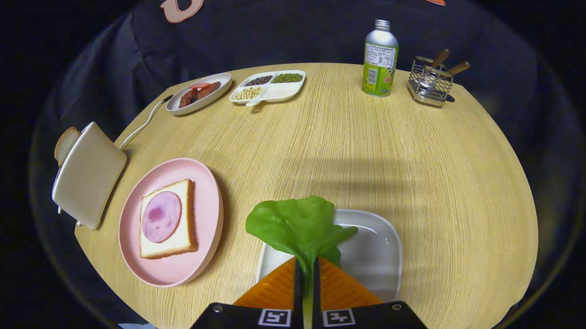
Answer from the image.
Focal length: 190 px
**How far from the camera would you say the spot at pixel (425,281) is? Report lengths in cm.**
12.5 cm

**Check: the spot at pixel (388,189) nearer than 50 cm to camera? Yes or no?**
yes

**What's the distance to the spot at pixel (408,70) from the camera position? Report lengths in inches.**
18.0 in

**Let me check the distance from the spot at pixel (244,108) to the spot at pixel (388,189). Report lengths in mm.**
324 mm

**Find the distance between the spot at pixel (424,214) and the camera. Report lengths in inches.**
7.0 in

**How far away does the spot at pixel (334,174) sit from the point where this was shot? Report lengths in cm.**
23.4 cm

